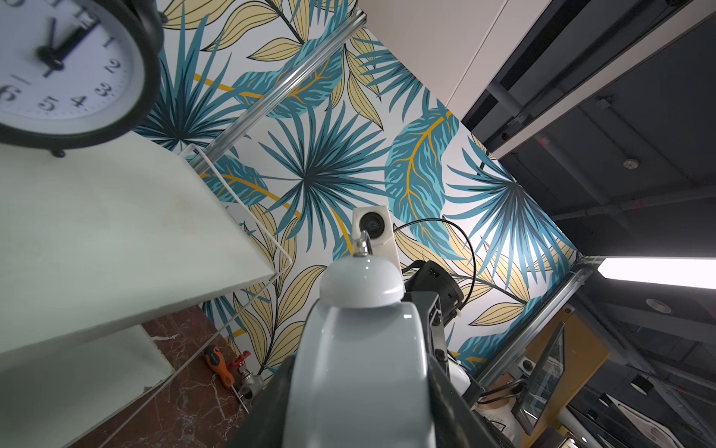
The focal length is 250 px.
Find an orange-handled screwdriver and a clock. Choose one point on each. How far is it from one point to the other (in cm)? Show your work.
Orange-handled screwdriver: pixel (212, 355), depth ~ 59.0 cm
Clock: pixel (78, 49), depth ~ 12.6 cm
Difference in the image plane ~ 42.5 cm
Depth difference = 59.0 - 12.6 = 46.4 cm
Straight-line distance = sqrt(difference in the image plane**2 + depth difference**2) = sqrt(42.5**2 + 46.4**2) = 62.9 cm
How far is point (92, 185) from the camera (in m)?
0.156
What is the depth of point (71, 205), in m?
0.133
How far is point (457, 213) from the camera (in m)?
0.772
